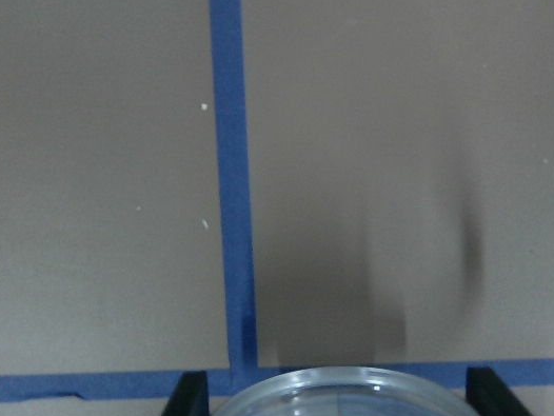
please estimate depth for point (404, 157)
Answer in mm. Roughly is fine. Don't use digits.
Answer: one hundred fifty-nine millimetres
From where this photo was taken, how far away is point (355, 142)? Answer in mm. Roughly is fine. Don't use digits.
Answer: one hundred fifty-nine millimetres
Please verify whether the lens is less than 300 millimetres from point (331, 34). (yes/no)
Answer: yes
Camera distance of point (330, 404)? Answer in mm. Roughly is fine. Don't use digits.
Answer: one hundred fifty millimetres
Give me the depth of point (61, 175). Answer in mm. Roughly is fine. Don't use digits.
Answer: one hundred sixty-three millimetres
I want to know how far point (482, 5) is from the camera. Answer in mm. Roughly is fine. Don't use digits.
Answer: one hundred fifty-four millimetres
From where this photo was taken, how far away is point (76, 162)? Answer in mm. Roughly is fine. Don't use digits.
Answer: one hundred sixty-two millimetres
